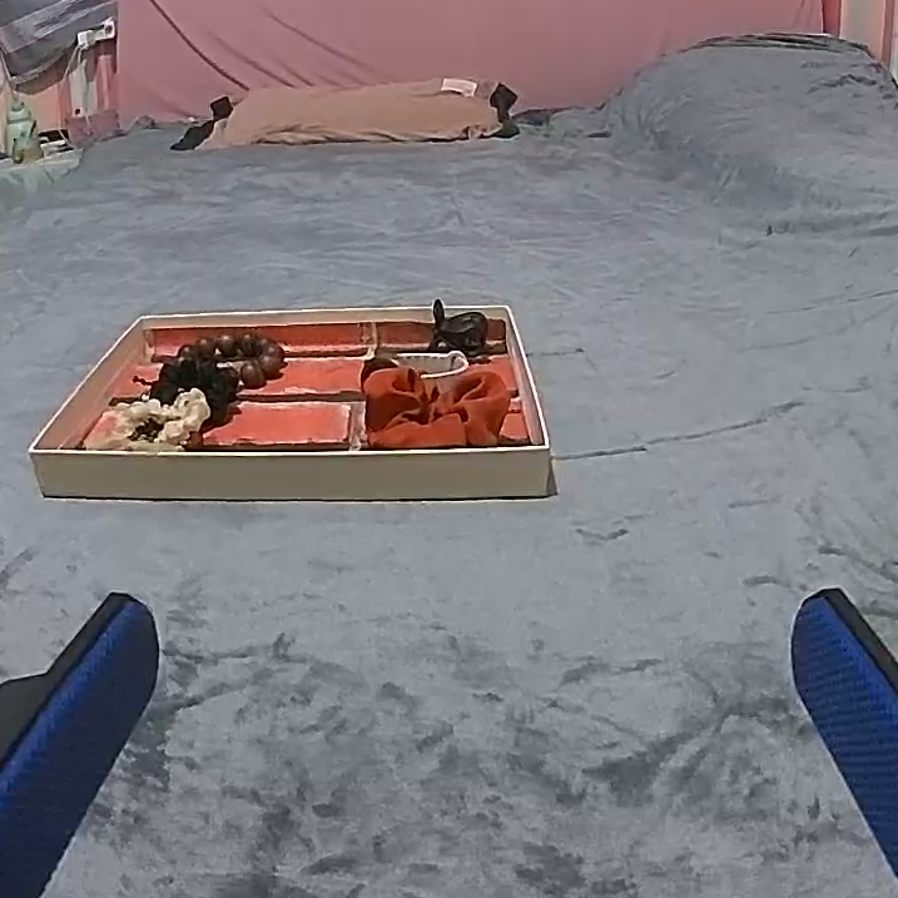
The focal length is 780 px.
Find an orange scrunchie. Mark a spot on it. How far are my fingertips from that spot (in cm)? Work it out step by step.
Where the fingertips would meet: pixel (473, 597), depth ≈ 12.9 cm
Orange scrunchie: pixel (407, 408), depth ≈ 49.0 cm
Ahead = object depth - fingertip depth = 49.0 - 12.9 = 36.1 cm
Right of the fingertips ≈ -3.9 cm
Down from the fingertips ≈ -2.1 cm
Distance = √(ahead² + right² + down²) = √(36.1² + (-3.9)² + (-2.1)²) = 36.4 cm
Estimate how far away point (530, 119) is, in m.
1.86
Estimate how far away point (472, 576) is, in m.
0.40
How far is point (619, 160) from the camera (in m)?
1.45
